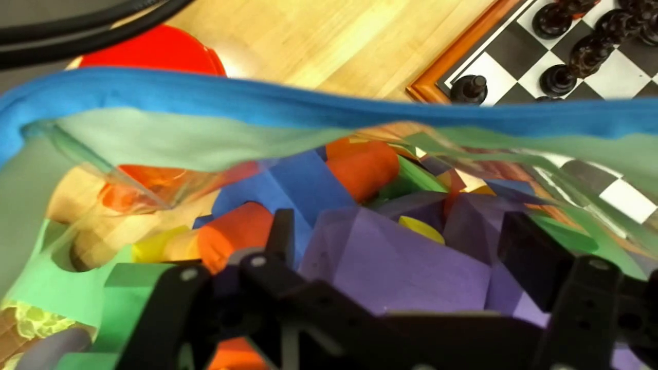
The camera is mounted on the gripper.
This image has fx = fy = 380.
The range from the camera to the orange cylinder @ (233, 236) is 18.5 cm.
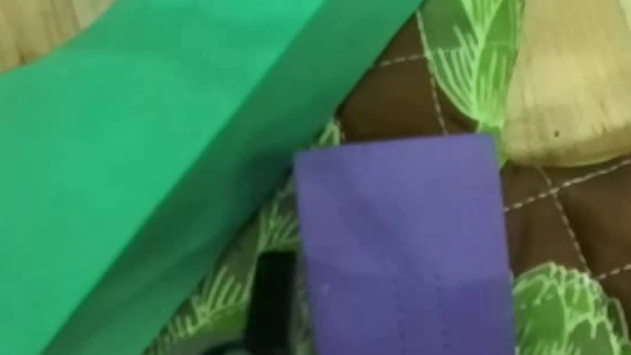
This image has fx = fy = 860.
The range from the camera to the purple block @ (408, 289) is 15.6 cm.
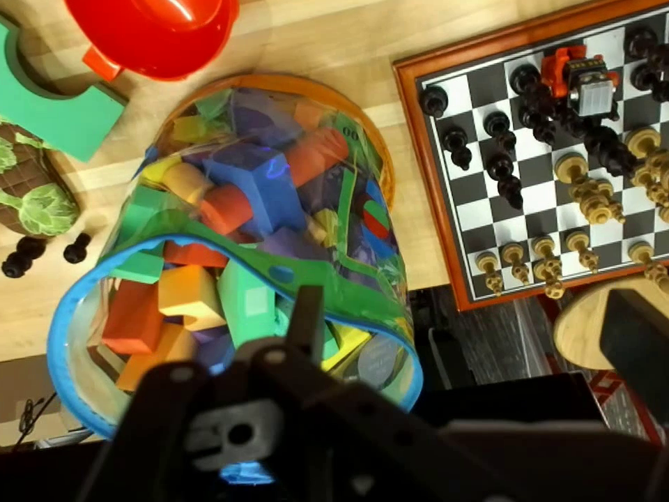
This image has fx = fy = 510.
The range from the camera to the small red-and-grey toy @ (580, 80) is 45.5 cm.
